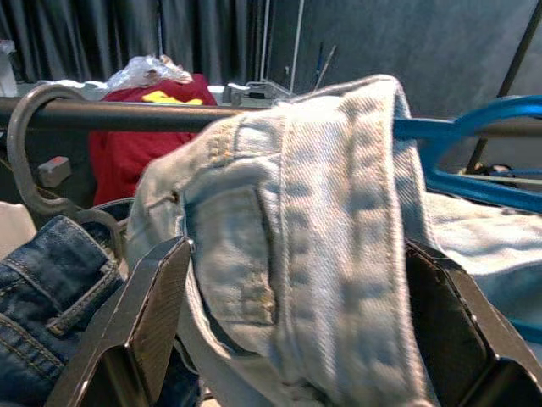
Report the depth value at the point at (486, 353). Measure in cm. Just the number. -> 6.7
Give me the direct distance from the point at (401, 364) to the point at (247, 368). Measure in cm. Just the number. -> 5.5
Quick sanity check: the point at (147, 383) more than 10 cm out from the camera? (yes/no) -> No
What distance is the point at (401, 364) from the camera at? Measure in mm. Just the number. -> 84
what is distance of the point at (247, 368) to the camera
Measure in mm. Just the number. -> 117
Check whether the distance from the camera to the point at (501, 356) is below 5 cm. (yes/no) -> No
